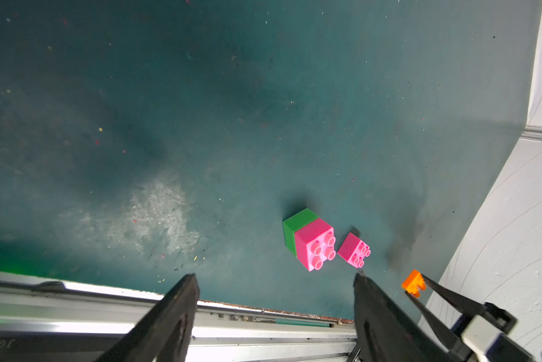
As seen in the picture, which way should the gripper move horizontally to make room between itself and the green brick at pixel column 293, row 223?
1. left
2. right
1

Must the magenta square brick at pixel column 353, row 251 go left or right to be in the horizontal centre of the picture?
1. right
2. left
2

